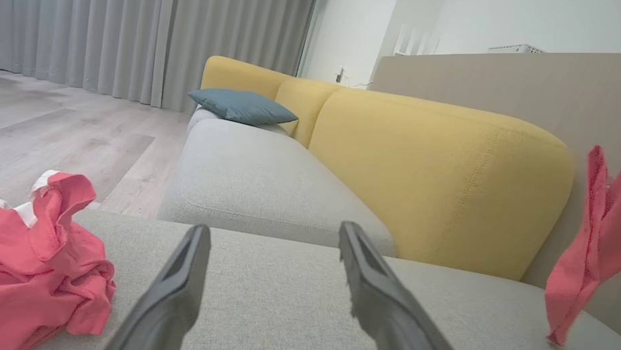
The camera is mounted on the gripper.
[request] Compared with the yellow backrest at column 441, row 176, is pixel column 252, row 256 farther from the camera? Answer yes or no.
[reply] No.
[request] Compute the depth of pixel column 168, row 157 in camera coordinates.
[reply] 194.5 cm.
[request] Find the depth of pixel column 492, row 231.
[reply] 77.4 cm.
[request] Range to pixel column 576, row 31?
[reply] 123.1 cm.
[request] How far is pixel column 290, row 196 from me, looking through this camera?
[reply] 78.4 cm.
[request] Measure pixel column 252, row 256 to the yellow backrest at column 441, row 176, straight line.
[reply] 53.8 cm.
